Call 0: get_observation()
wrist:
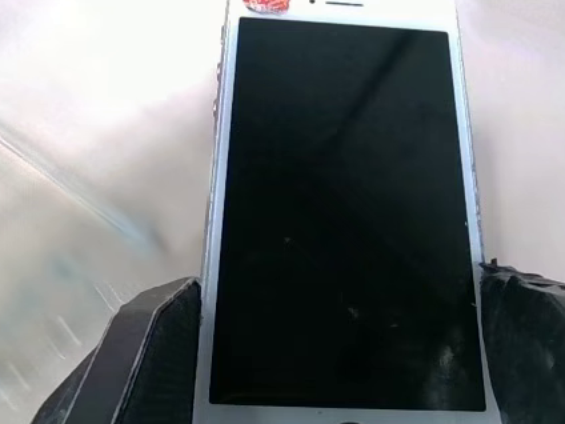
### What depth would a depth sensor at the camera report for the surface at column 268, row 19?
0.130 m

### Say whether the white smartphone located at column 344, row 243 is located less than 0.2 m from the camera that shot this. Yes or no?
yes

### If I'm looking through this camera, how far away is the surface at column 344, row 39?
0.128 m

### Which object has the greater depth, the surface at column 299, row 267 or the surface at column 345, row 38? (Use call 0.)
the surface at column 345, row 38

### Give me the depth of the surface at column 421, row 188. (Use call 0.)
0.110 m

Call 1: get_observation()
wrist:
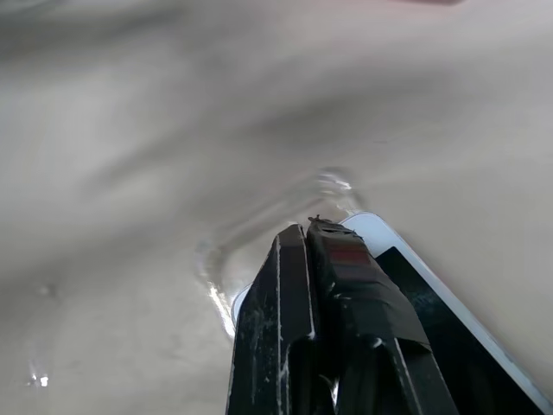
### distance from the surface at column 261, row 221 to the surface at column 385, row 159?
0.054 m

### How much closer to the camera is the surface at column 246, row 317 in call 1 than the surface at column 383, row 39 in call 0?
0.064 m

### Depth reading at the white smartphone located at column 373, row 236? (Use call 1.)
0.115 m

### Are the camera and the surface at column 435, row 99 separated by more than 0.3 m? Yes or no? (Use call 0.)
no

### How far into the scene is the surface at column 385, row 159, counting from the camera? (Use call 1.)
0.132 m

